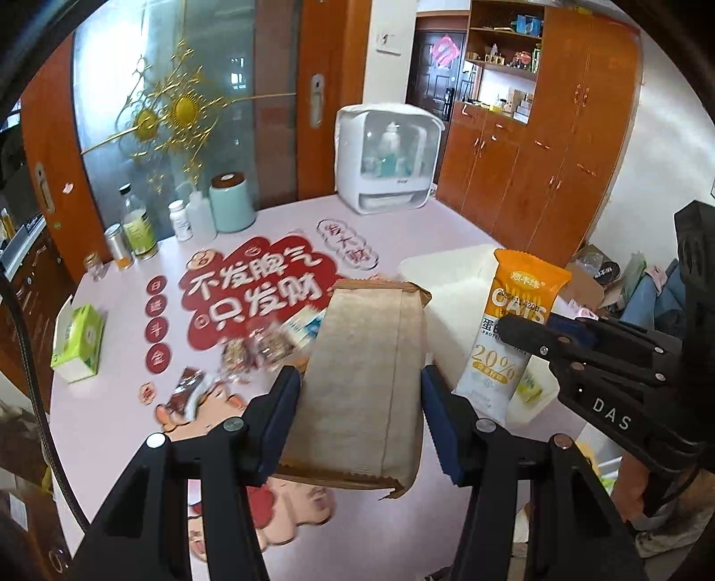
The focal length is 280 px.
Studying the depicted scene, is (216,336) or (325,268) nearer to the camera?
(216,336)

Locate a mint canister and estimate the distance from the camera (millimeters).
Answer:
(230, 206), 569 millimeters

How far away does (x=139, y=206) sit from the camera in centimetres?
47.1

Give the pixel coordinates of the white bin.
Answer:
(452, 286)

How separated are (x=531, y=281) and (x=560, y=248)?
1889 millimetres

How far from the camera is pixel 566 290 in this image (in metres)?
1.328

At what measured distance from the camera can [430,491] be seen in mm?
273

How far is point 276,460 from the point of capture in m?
0.076

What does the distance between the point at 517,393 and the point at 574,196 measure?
1.636 metres

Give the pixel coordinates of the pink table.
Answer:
(112, 429)

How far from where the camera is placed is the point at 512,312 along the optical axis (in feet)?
0.468

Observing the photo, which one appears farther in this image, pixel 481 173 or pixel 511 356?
pixel 481 173

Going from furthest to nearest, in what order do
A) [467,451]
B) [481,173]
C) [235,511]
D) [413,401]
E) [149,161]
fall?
[481,173] > [149,161] > [413,401] > [467,451] > [235,511]

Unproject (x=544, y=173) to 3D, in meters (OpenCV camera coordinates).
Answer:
(1.257, -0.862, 1.356)

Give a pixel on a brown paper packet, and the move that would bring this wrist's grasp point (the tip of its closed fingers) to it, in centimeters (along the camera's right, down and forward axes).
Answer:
(362, 376), offset (0.3, -0.4, -1.9)

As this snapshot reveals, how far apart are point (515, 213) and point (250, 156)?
5.971ft

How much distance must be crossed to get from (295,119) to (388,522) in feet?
2.800

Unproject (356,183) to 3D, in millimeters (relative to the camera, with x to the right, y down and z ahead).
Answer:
(2, -293, 627)

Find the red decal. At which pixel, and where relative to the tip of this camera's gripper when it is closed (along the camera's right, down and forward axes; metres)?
(250, 291), offset (-0.195, -0.057, 0.356)

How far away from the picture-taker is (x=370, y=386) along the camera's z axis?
107 millimetres

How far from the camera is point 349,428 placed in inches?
3.78

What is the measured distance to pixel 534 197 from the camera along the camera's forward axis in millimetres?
1507
